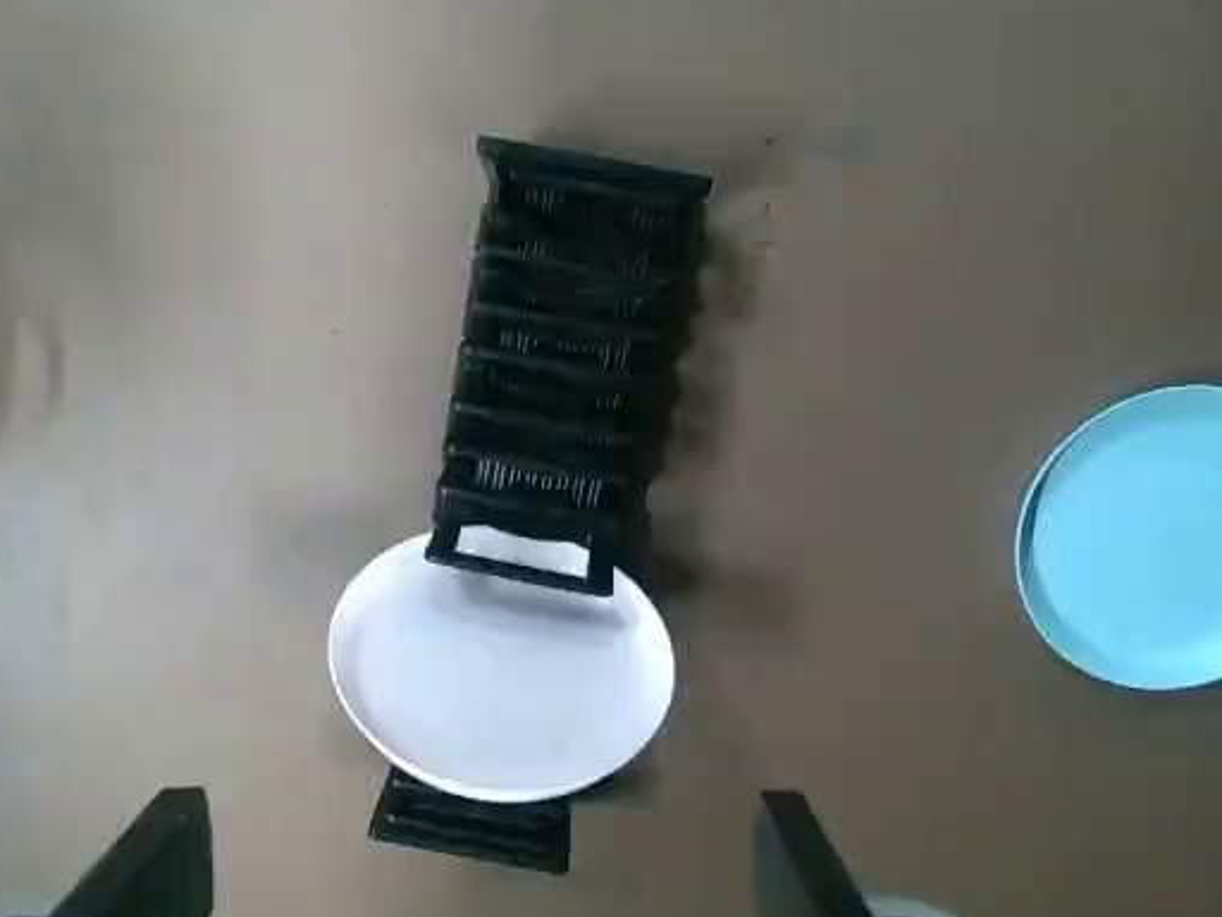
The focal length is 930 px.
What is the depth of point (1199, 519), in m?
0.55
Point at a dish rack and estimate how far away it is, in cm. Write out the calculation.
Location: (588, 249)
Endpoints: (458, 355), (676, 383)
Span in the image = √((676 − 458)² + (383 − 355)²) = 220 px
Physical span ≈ 13.1 cm
Depth = focal length × physical span ÷ span in the image = 930 × 13.1 ÷ 220 = 55.4 cm
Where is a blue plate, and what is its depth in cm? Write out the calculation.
Location: (1161, 519)
Endpoints: (1158, 390), (1158, 688)
Span in the image = 688 − 390 = 298 px
Physical span ≈ 18.6 cm
Depth = focal length × physical span ÷ span in the image = 930 × 18.6 ÷ 298 = 58.0 cm
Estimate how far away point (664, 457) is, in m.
0.57
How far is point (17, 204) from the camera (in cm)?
56.1
